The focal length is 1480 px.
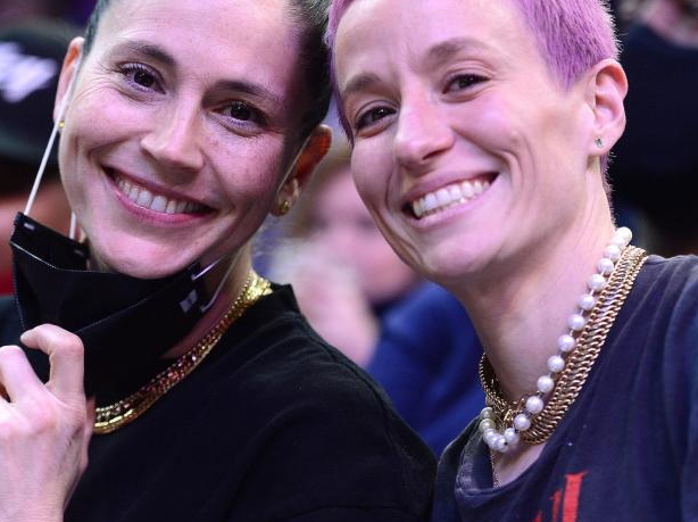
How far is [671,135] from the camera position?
130 inches

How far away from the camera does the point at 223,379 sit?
2.12 metres

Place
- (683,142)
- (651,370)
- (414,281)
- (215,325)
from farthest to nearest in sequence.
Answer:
1. (414,281)
2. (683,142)
3. (215,325)
4. (651,370)

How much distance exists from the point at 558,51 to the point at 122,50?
639mm

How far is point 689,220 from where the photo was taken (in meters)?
3.48

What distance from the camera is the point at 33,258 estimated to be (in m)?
2.11

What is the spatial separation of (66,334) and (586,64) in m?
0.78

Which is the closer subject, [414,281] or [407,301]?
[407,301]

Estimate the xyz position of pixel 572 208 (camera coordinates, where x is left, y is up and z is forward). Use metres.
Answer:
(-0.28, 0.07, 1.87)

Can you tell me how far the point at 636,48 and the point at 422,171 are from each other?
1576 millimetres

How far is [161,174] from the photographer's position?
6.81ft

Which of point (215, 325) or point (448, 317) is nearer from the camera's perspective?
point (215, 325)

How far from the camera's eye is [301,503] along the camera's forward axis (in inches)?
74.9

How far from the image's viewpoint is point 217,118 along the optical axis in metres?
2.10

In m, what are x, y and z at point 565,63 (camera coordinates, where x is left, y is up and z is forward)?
(-0.28, 0.25, 1.88)

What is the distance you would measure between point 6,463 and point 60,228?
123cm

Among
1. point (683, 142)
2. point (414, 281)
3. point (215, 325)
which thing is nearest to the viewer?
point (215, 325)

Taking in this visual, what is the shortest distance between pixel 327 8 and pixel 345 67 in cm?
26

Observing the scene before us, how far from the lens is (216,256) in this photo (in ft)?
7.08

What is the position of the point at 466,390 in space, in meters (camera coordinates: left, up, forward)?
(-0.26, -0.28, 3.23)

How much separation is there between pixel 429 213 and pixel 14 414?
1.98 ft

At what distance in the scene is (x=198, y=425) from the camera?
205cm

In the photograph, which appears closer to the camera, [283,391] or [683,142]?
[283,391]
